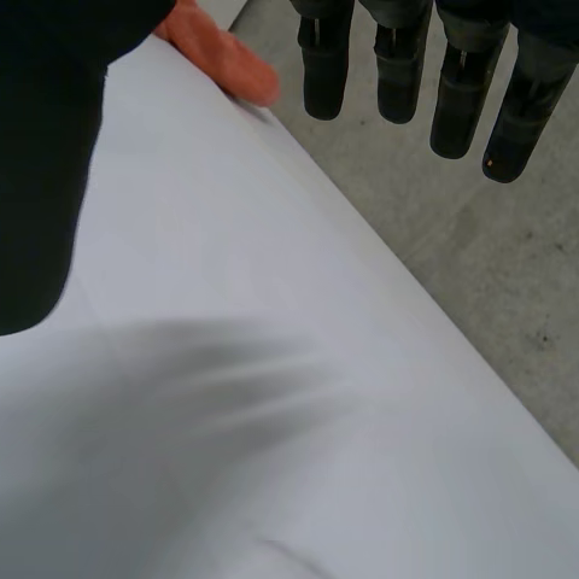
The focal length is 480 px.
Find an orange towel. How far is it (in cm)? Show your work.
Location: (215, 51)
Opposite edges: (207, 74), (236, 38)
Size in pixels = √((236 - 207)² + (74 - 38)²) = 46 px
Physical size ≈ 6.7 cm
Depth = focal length × physical size / size in pixels = 480 × 6.7 / 46 = 69.9 cm
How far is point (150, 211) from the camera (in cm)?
31.2
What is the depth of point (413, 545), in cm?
25.2
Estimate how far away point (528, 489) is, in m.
0.42
